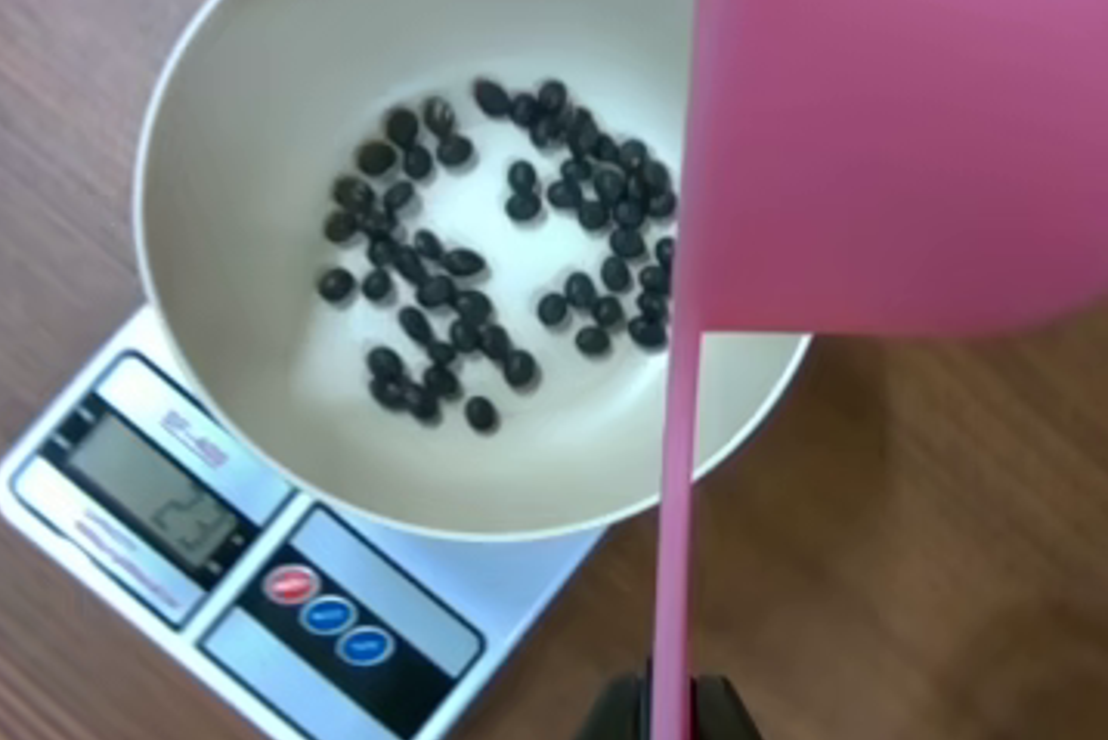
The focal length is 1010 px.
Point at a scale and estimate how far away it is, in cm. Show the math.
Position in the image: (341, 620)
Edges: (88, 365), (488, 676)
Apparent size = √((488 − 88)² + (676 − 365)²) = 507 px
True size ≈ 15.2 cm
Distance = focal length × true size ÷ apparent size = 1010 × 15.2 ÷ 507 = 30.3 cm
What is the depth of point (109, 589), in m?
0.29
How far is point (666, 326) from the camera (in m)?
0.30
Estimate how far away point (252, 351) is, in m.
0.26
